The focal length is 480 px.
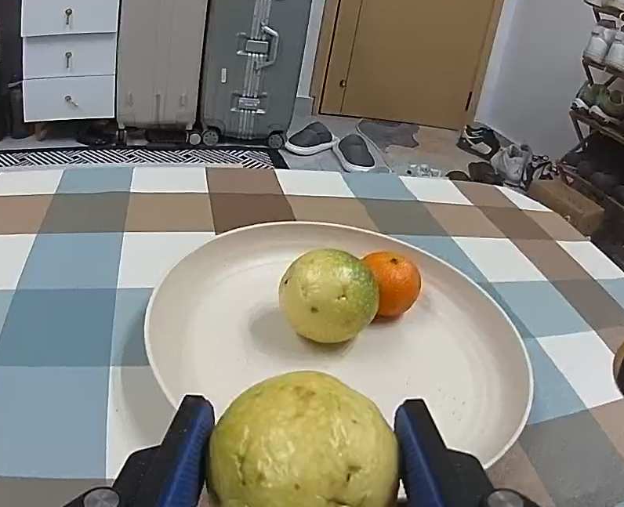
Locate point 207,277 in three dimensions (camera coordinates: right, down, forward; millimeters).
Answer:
(-59, 13, 268)

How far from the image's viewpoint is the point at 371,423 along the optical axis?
0.101m

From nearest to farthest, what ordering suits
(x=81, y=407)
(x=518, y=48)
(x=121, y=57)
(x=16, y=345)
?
(x=81, y=407) → (x=16, y=345) → (x=121, y=57) → (x=518, y=48)

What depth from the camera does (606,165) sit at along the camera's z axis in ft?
4.922

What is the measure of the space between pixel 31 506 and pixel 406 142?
84.11 inches

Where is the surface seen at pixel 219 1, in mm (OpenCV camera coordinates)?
(-305, -850, 1439)

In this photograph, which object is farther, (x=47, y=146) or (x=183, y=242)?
(x=47, y=146)

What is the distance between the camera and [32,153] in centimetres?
144.7

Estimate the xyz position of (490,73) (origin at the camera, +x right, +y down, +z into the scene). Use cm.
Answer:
(95.8, -98.1, 234.9)

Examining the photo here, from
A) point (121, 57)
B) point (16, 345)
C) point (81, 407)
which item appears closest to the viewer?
point (81, 407)

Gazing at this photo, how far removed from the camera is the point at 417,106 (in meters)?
2.389

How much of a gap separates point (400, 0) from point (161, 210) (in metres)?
2.128

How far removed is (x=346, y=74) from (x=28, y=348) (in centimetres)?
221.5

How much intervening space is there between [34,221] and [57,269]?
0.224ft

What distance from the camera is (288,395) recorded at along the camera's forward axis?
10.2 centimetres

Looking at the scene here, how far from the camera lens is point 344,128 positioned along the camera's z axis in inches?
83.74

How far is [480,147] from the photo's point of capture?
7.031 feet

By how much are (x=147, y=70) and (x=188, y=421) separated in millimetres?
1648

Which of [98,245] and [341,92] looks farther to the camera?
[341,92]

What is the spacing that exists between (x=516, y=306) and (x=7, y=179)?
431 mm

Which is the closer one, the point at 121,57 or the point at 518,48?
the point at 121,57

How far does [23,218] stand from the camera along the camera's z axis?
31.3cm

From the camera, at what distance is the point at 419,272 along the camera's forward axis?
11.04 inches
